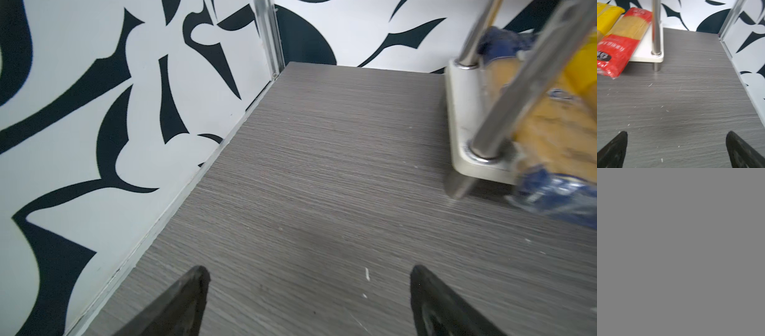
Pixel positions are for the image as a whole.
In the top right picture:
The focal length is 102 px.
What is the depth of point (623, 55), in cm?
23.3
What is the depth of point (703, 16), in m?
0.503
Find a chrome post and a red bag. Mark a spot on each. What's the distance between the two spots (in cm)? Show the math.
Chrome post: pixel (655, 25), depth ≈ 22.3 cm
Red bag: pixel (614, 48), depth ≈ 23.0 cm
Gap in the image plane ≈ 10.6 cm
Depth gap = 23.0 - 22.3 = 0.7 cm
Straight-line distance = sqrt(gap in the image plane^2 + depth gap^2) = sqrt(10.6^2 + 0.7^2) = 10.6 cm
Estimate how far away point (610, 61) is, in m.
0.211
